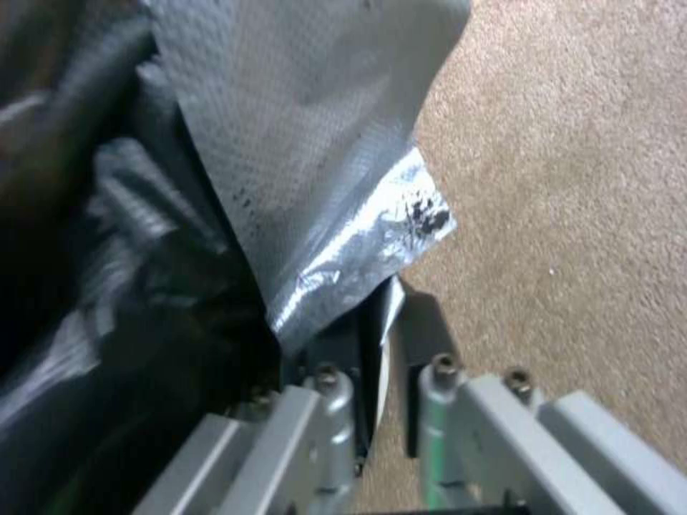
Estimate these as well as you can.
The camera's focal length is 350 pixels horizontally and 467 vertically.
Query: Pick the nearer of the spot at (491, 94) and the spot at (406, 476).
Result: The spot at (406, 476)
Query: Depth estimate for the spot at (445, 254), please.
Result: 34.0 cm
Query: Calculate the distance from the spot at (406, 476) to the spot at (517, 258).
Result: 17.7 cm
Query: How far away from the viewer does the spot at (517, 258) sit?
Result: 31.9 cm
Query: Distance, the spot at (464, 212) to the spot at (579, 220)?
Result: 9.8 cm
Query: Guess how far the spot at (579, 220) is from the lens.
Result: 31.1 cm
